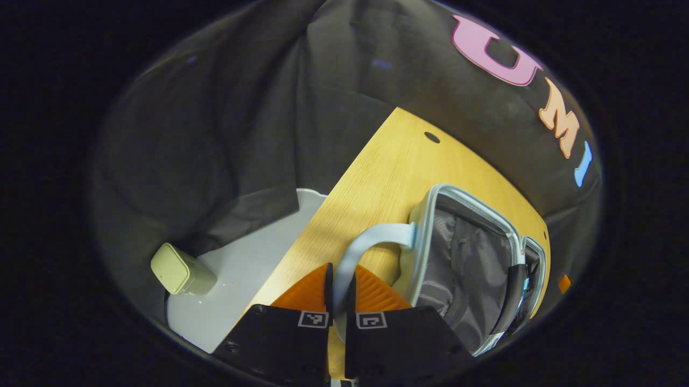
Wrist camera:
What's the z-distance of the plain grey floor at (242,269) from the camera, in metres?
0.603
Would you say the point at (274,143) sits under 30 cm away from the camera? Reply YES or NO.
NO
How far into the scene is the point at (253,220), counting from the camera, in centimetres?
63.1
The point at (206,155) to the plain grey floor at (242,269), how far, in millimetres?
562
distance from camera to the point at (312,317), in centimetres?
6.2
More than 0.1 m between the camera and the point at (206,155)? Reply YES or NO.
YES
